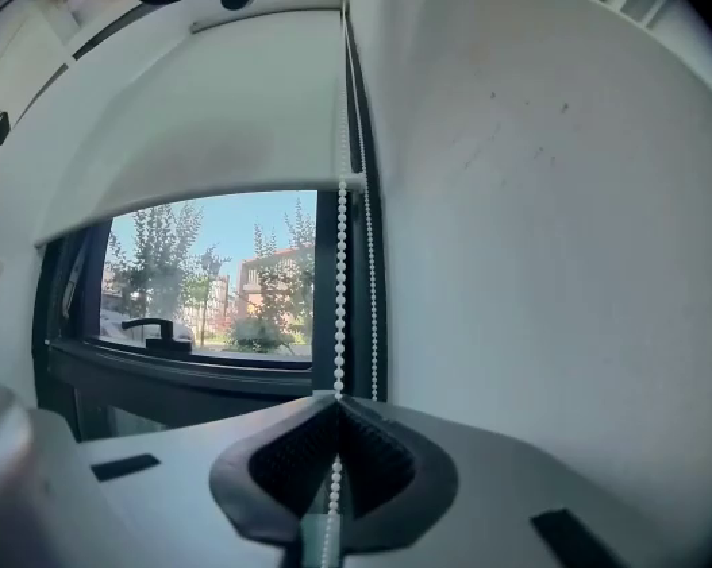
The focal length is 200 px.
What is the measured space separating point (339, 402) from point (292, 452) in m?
0.036

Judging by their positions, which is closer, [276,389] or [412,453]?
[412,453]

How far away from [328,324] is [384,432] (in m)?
0.178

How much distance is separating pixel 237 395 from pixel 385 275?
23.9 cm

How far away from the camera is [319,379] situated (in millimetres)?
221

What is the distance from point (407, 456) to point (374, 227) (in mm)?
219

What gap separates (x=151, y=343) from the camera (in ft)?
0.937

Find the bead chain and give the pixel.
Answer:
(341,294)

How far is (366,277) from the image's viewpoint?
222 millimetres

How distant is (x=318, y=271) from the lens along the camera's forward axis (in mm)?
255

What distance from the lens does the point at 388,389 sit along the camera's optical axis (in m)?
0.199

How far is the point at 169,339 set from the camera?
0.299m

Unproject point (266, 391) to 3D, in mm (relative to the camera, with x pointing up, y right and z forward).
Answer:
(-129, -106, 210)

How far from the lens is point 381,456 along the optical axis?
0.213 ft

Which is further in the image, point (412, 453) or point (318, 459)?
point (318, 459)

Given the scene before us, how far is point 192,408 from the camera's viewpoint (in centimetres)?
20.2

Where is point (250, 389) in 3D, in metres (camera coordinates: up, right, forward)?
(-0.127, -0.126, 0.208)
